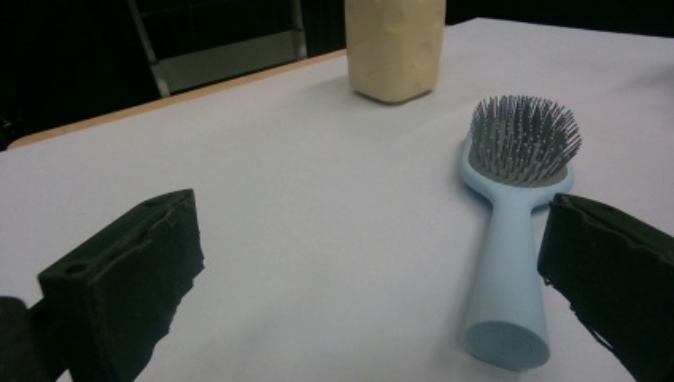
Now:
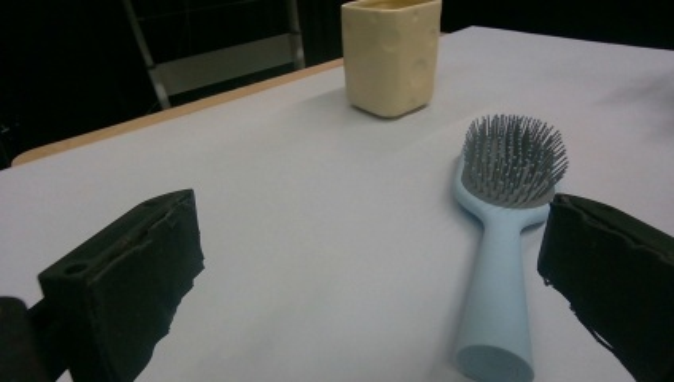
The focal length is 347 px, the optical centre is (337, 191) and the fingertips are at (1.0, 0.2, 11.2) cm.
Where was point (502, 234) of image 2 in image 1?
[511, 214]
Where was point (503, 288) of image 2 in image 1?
[514, 266]
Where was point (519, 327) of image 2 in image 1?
[531, 302]
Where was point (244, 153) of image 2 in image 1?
[244, 138]
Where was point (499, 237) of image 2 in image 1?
[509, 217]
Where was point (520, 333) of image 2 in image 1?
[533, 308]
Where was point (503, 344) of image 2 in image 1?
[515, 319]
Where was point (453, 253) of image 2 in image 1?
[460, 236]
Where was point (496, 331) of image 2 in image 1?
[507, 307]
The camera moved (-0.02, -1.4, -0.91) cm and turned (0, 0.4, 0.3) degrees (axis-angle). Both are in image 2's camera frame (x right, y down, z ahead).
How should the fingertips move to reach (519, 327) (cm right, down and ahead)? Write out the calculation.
Same point in image 1: (531, 302)
Lens distortion: small
Corrected for the turn = (531, 302) rotated by (0, -0.4, -0.3) degrees = (528, 301)
Parallax in y = 301 - 327 = -26 px
Pixels from centre = 301 - 191 = 110 px
Depth = (focal length * move down - pixels from centre * move ahead) / parallax = (347 * (-1.4) - 110 * (-0.91)) / (-26) = (-485.8 - (-100.1)) / (-26) = -385.7 / (-26) = 14.8 cm
Right of the camera ~ 7.9 cm
Down from the camera ~ 5.9 cm
From the fingertips = (right, down, depth) - fingertips = (7.9, 5.9, 14.8) - (1.0, 0.2, 11.2) = (6.9, 5.7, 3.6) cm
Would closing now pinch that exact spot? no
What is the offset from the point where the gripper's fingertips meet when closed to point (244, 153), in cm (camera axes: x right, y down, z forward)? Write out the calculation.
Same point in image 1: (244, 138)
Lens distortion: small
Corrected for the turn = (244, 138) rotated by (0, -0.4, -0.3) degrees = (241, 138)
Parallax in y = 138 - 153 = -15 px
Pixels from centre = 138 - 191 = -53 px
Depth = (focal length * move down - pixels from centre * move ahead) / parallax = (347 * (-1.4) - (-53) * (-0.91)) / (-15) = (-485.8 - 48.23) / (-15) = -534.03 / (-15) = 35.6 cm
Right of the camera = (x - centre x) * depth / focal length = (244 - 337) * 35.6 / 347 = -9.5 cm
Down from the camera = (y - centre y) * depth / focal length = (153 - 191) * 35.6 / 347 = -3.9 cm
From the fingertips = (right, down, depth) - fingertips = (-9.5, -3.9, 35.6) - (1.0, 0.2, 11.2) = (-10.5, -4.1, 24.4) cm
Would closing now pinch that exact spot? no
